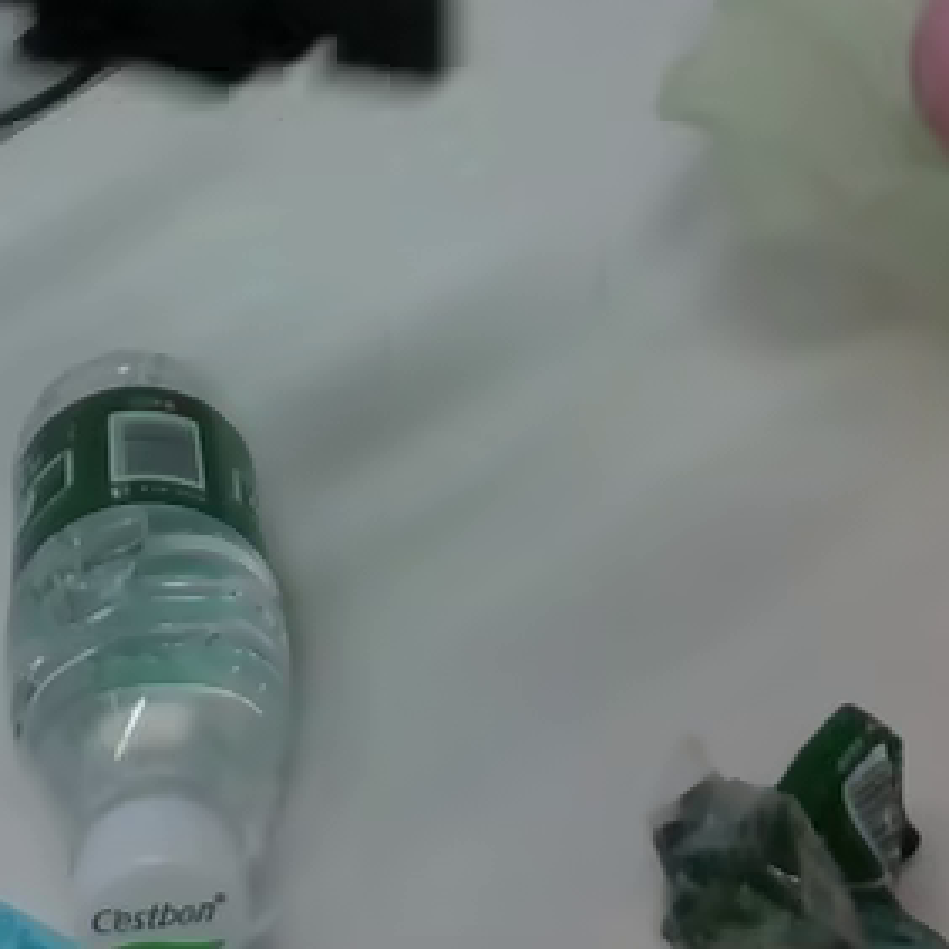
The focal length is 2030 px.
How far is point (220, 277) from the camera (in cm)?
65.3
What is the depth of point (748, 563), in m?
0.424
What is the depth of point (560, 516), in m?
0.466
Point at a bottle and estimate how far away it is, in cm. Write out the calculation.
Location: (149, 624)
Edge pixels: (11, 671), (287, 671)
Apparent size = 287 - 11 = 276 px
Actual size ≈ 5.6 cm
Distance = focal length · actual size / apparent size = 2030 · 5.6 / 276 = 41.2 cm
